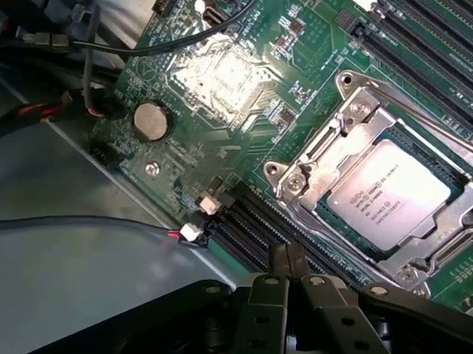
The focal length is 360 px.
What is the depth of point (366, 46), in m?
0.153
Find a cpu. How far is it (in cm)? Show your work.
Location: (392, 193)
Edge pixels: (356, 231), (419, 162)
Apparent span = √((419 − 356)² + (231 − 162)²) = 93 px
True span ≈ 4.3 cm
Distance from the camera = focal length × true span ÷ apparent span = 360 × 4.3 ÷ 93 = 16.6 cm
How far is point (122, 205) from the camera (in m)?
0.197
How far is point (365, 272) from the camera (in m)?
0.181
